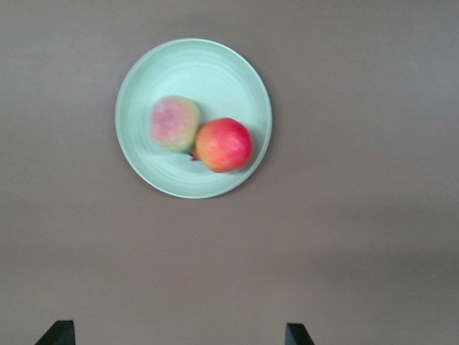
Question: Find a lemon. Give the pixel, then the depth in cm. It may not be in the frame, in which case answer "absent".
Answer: absent

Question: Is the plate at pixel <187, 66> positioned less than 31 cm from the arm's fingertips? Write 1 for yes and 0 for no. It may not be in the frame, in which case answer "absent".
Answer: 0

